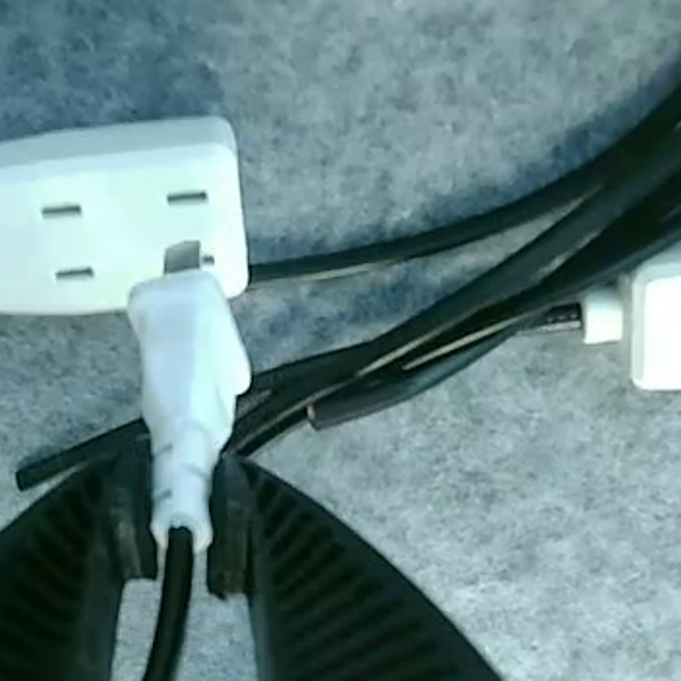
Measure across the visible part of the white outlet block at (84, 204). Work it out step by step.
True size ~ 3.4 cm
Edges: (77, 131), (96, 311)
Apparent size = sqrt((96 - 77)**2 + (311 - 131)**2) = 181 px
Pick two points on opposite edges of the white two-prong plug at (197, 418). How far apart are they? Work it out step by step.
True size ~ 4.1 cm
Edges: (181, 272), (210, 537)
Apparent size = sqrt((210 - 181)**2 + (537 - 272)**2) = 267 px
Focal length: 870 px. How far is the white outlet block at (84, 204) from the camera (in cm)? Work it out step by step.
Depth = focal length * true size / apparent size = 870 * 3.4 / 181 = 16.3 cm
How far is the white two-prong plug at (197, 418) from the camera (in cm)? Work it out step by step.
Depth = focal length * true size / apparent size = 870 * 4.1 / 267 = 13.4 cm
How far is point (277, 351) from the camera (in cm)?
19.2
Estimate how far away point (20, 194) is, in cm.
15.4
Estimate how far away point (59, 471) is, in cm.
20.4
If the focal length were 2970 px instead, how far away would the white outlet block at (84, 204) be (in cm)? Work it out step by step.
Depth = focal length * true size / apparent size = 2970 * 3.4 / 181 = 55.8 cm
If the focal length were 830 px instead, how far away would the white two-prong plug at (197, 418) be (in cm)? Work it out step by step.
Depth = focal length * true size / apparent size = 830 * 4.1 / 267 = 12.7 cm
